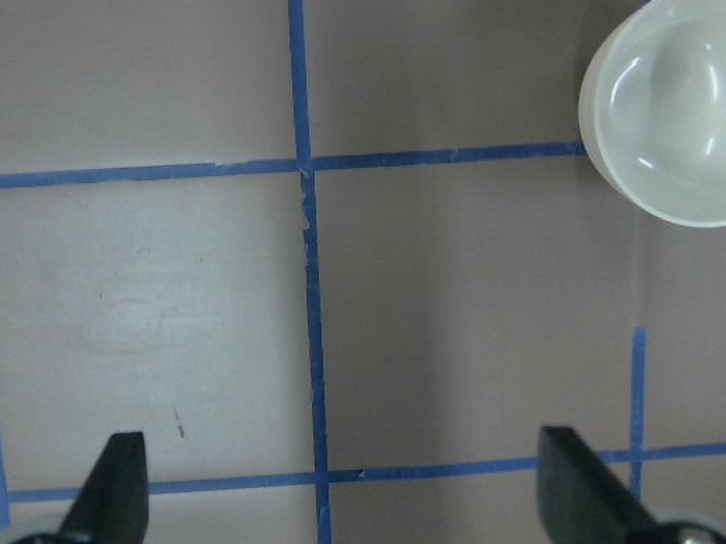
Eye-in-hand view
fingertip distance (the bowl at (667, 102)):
16.1 inches.
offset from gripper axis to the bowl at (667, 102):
Right: 9.9 inches, up: 3.9 inches.
